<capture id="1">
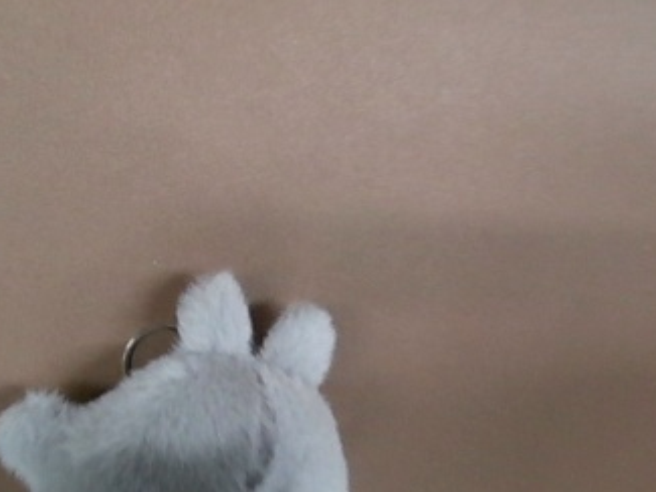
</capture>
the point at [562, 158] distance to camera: 28.9 centimetres
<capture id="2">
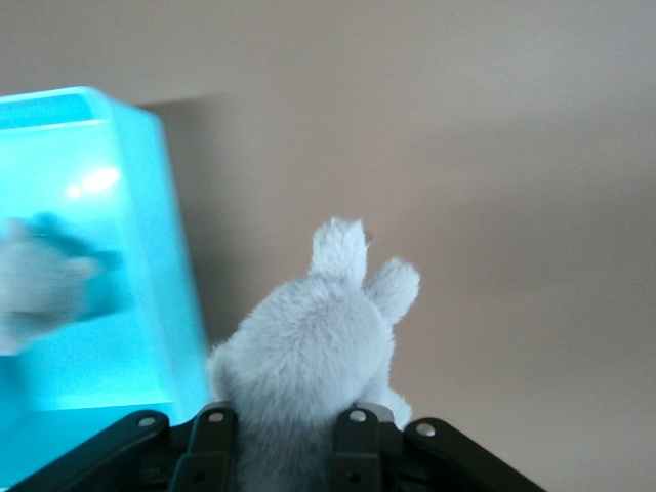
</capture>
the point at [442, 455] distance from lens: 10.0 centimetres
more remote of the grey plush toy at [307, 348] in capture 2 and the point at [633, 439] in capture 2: The point at [633, 439] in capture 2
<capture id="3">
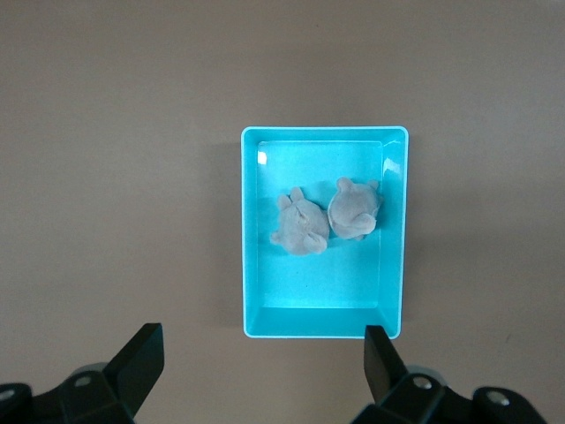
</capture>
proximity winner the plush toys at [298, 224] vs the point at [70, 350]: The plush toys at [298, 224]
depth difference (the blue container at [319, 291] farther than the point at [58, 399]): 52.5 centimetres
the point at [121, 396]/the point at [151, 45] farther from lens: The point at [151, 45]
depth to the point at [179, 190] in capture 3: 61.1 centimetres
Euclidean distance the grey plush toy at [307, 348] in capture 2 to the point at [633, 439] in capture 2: 49.7 centimetres
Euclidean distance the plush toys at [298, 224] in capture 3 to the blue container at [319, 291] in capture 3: 15.6 centimetres
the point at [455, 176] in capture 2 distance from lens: 36.5 centimetres
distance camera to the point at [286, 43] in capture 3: 57.9 centimetres
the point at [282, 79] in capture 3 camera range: 58.6 centimetres
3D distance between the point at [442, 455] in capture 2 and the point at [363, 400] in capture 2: 3.2 centimetres
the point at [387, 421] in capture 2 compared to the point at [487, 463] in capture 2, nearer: The point at [487, 463] in capture 2
